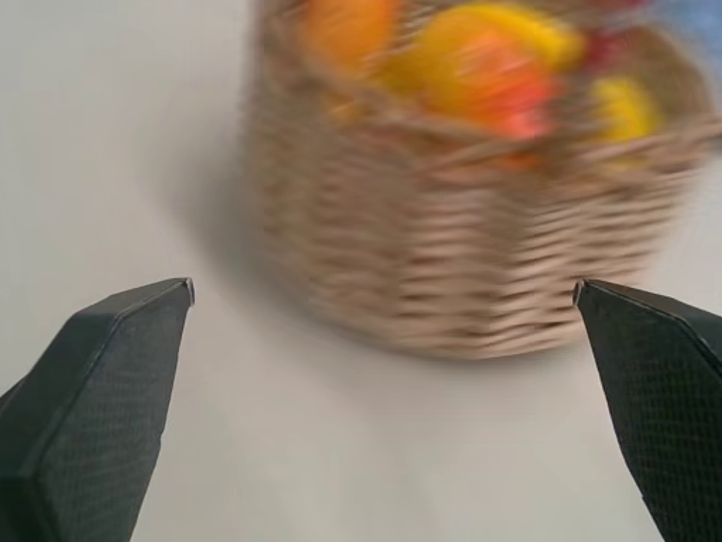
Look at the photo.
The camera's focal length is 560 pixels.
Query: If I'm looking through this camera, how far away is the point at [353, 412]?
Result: around 20.2 cm
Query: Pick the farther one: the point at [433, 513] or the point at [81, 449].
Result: the point at [433, 513]
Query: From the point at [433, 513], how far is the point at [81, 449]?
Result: around 14.8 cm
